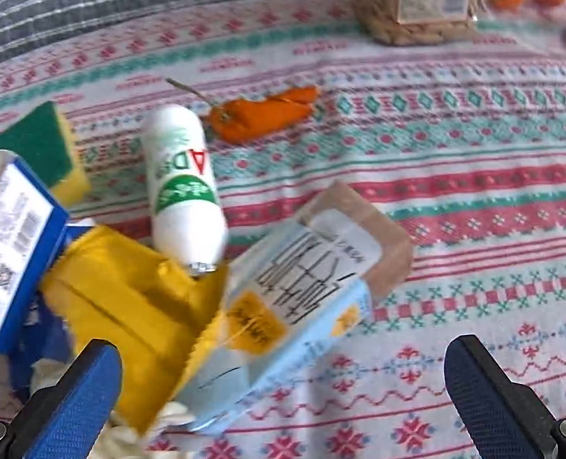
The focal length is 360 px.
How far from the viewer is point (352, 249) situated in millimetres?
166

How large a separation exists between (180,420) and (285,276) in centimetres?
8.0

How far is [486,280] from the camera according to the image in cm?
18.3

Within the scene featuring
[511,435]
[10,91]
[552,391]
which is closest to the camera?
[511,435]

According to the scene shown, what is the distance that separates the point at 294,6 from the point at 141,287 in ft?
0.828

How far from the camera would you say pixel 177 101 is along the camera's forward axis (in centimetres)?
26.1

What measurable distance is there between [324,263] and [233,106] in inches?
4.70

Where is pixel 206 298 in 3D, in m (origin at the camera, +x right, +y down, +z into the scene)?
(-0.036, 0.032, 0.180)

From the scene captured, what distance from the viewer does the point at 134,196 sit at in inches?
9.13

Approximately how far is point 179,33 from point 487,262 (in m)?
0.285

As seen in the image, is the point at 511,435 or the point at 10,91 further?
the point at 10,91

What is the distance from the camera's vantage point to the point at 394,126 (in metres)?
0.229

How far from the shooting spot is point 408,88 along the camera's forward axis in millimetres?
241

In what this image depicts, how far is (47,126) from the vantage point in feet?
0.773

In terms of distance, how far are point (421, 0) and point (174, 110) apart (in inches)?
7.24

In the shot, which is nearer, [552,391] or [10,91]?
[552,391]

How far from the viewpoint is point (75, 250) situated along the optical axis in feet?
0.629

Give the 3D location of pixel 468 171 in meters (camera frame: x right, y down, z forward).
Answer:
(0.107, -0.033, 0.210)

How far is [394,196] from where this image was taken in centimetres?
21.0

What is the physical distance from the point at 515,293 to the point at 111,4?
0.401 meters

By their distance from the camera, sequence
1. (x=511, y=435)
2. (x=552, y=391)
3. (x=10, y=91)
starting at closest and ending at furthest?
(x=511, y=435), (x=552, y=391), (x=10, y=91)

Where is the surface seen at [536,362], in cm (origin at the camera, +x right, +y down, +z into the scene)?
(12.6, 6.8, 16.1)
